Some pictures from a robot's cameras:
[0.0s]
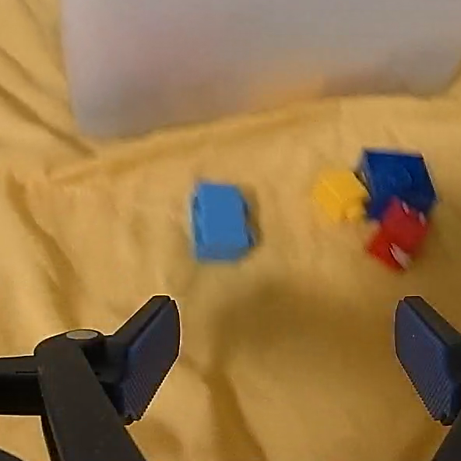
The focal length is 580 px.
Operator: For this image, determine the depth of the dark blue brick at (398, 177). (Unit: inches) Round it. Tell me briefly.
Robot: Maybe 10in.
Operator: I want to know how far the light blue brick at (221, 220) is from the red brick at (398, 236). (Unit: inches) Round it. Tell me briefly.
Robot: Approximately 3in.
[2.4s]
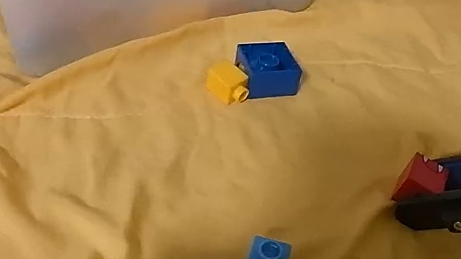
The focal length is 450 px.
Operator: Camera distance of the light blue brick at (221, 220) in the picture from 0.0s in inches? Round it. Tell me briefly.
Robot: It's 9in away.
